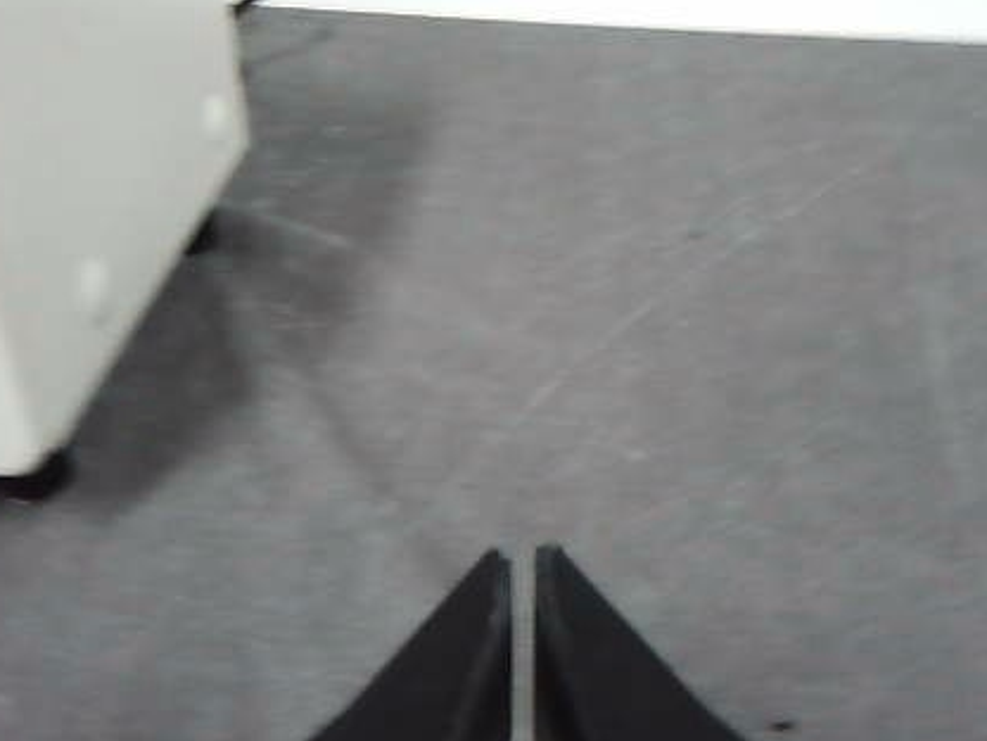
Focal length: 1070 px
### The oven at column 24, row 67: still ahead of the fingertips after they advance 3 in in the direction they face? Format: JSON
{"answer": true}

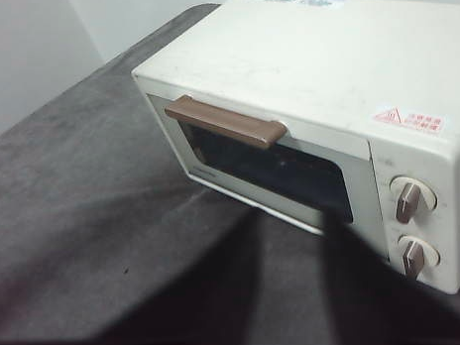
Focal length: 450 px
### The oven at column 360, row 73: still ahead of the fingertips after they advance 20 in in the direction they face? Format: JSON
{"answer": false}

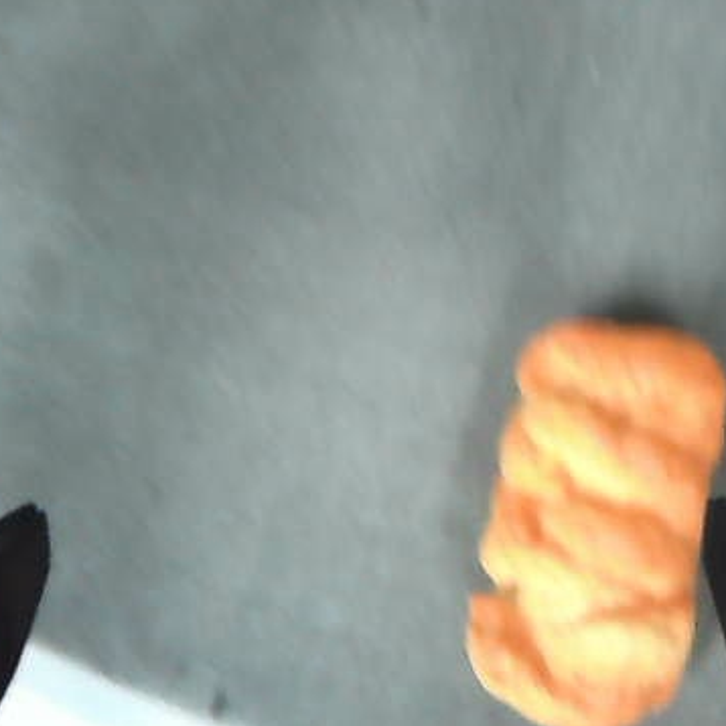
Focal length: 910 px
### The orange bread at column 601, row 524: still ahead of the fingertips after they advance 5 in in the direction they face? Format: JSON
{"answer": false}

